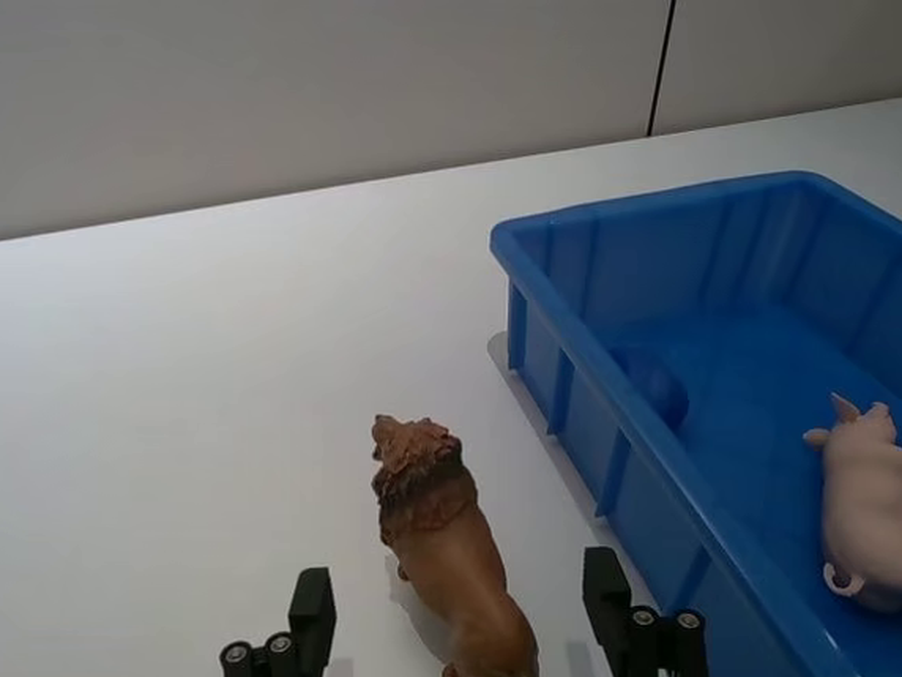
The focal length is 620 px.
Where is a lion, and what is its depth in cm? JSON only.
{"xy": [447, 559], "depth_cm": 17.2}
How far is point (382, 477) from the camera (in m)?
0.178
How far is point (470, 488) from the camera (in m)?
0.184
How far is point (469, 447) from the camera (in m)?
0.278
